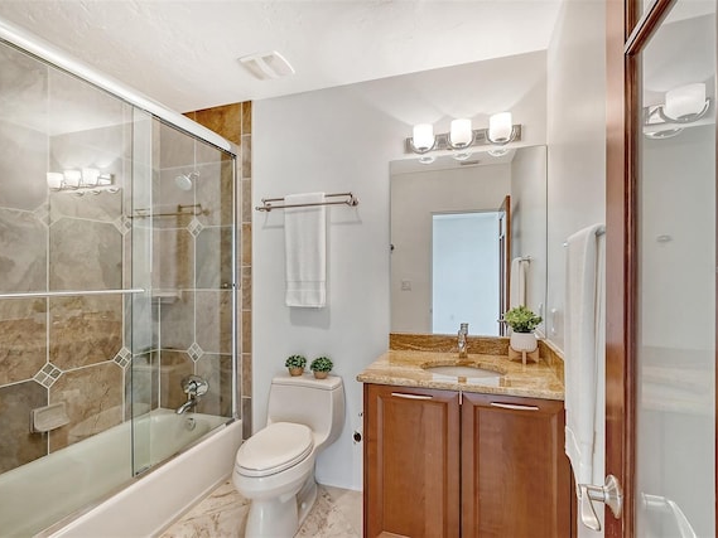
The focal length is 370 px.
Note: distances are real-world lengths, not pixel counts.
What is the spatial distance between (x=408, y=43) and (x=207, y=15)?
0.96 metres

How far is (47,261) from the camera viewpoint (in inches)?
69.9

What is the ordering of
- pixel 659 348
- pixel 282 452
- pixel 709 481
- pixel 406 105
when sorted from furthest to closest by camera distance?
pixel 406 105
pixel 282 452
pixel 659 348
pixel 709 481

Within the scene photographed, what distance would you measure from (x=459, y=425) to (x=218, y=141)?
2128 millimetres

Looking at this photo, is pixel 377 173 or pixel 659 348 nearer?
pixel 659 348

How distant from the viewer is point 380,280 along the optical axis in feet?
7.17

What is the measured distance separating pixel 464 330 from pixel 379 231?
2.45 feet

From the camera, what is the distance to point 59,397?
1879 mm

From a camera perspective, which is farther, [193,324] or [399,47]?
[193,324]

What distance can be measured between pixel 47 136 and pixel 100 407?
1445mm

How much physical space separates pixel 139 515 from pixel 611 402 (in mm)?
2019

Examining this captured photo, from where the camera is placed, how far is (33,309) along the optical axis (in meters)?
1.78

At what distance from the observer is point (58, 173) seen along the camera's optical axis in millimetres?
1791

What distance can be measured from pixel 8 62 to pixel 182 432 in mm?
1948

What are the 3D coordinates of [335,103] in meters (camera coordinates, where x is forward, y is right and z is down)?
(2.28, -0.15, -1.03)

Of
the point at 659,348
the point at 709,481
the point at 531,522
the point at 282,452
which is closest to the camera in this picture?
the point at 709,481

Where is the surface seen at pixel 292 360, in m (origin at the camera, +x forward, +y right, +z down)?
(2.25, -0.41, 0.57)

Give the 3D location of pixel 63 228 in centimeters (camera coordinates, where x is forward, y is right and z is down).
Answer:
(184, -151, -21)

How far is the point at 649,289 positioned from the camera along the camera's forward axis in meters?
0.60

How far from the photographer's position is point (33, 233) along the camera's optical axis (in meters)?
1.72

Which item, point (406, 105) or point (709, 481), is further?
point (406, 105)

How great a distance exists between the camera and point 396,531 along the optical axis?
5.26 feet

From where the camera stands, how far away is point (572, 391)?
41.4 inches
